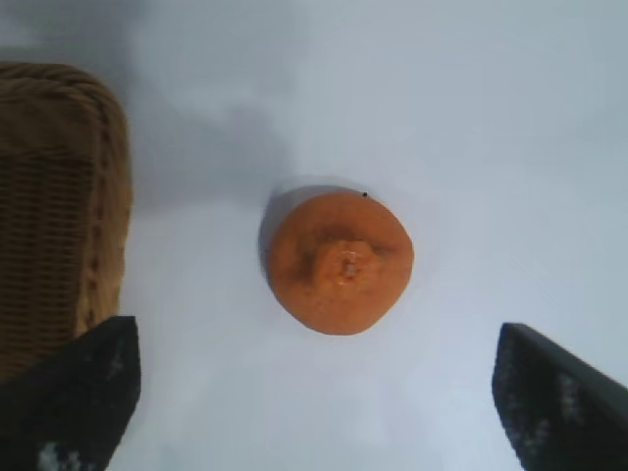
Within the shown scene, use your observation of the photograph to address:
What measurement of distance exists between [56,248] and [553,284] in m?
0.302

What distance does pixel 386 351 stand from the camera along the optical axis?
0.304 metres

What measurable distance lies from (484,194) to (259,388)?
0.182 m

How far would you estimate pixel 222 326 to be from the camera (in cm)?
30.6

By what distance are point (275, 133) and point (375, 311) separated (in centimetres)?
12.5

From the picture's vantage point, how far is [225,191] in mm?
307

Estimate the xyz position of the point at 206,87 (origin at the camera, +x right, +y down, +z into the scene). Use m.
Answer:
(-0.069, -0.086, 0.308)

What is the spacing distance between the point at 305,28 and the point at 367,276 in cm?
16.3

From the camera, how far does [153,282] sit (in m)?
0.307

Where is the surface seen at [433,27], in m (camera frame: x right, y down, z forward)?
(0.071, -0.122, 0.306)

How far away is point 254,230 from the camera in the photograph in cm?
30.6

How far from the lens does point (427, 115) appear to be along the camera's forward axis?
1.002ft

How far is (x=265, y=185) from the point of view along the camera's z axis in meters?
0.306

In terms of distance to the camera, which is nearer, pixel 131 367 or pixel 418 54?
pixel 131 367

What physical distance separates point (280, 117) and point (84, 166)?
12.2cm

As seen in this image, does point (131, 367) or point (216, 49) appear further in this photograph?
point (216, 49)

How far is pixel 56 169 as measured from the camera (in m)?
0.299

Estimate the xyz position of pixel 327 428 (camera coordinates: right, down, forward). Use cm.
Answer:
(0.6, 12.4, 30.4)

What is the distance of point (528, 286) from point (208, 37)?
249mm

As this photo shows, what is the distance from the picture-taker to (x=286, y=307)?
0.274 metres
